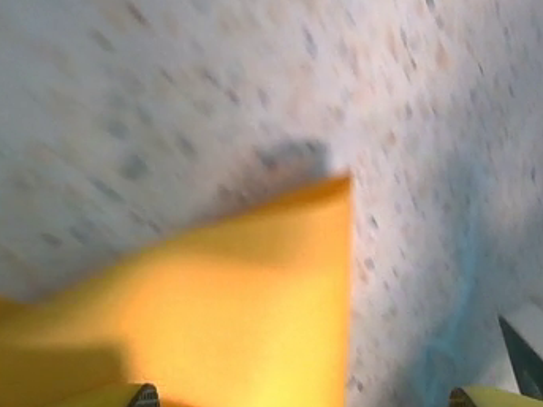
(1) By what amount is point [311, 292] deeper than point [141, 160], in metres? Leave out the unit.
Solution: 0.03
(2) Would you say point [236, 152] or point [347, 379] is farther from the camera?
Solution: point [347, 379]
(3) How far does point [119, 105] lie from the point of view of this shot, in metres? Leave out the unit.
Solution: 0.08
